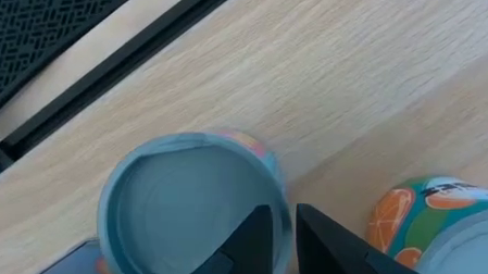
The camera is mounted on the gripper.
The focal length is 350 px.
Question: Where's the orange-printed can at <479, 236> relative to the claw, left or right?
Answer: Right.

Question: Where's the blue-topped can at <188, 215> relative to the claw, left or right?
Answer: Left.

